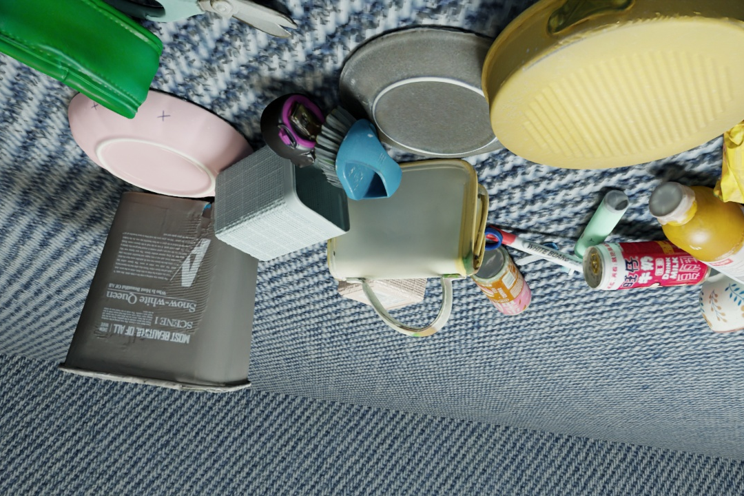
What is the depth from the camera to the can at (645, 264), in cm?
72.2
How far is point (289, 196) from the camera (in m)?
0.60
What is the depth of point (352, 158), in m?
0.56
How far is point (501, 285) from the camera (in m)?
0.84
